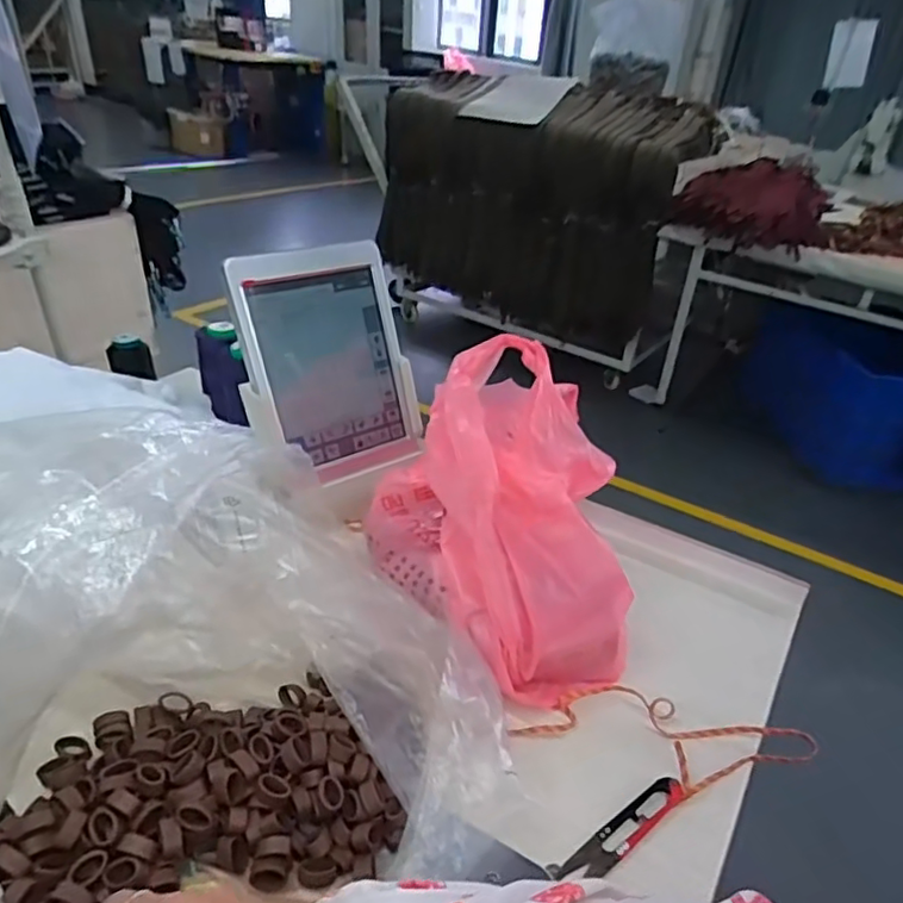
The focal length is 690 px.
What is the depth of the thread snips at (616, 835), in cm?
44.3
